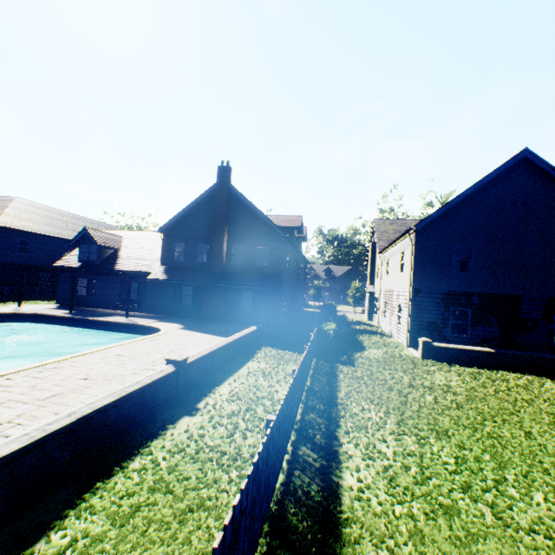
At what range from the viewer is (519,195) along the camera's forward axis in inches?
599

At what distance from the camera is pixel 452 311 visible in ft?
52.1

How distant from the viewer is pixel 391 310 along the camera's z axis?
821 inches

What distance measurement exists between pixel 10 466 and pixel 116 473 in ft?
4.44

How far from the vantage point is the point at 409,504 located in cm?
407

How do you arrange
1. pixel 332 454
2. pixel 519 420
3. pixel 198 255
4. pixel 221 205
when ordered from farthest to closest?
pixel 198 255
pixel 221 205
pixel 519 420
pixel 332 454

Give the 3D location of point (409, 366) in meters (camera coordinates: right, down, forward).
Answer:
(5.71, 3.84, 11.98)

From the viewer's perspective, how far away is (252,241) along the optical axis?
2164 centimetres

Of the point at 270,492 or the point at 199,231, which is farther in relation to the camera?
the point at 199,231

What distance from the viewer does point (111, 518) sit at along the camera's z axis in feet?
11.5

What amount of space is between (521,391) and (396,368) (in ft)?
13.2

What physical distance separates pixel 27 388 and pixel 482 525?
9.64 metres

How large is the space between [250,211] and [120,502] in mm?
19862

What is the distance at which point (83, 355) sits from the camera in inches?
401

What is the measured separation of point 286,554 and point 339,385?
5.98 meters

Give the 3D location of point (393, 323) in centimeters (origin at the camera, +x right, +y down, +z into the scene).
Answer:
(834, 328, 2000)

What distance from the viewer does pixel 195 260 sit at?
22.4m

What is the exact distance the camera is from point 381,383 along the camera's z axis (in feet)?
30.9

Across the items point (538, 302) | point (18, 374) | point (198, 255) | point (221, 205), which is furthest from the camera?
point (198, 255)

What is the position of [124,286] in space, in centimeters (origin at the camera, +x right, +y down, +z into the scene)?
(-1300, 77, 2358)

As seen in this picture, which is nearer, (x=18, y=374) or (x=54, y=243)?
(x=18, y=374)

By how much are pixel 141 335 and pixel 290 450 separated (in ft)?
49.6

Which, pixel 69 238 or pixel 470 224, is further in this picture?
pixel 69 238
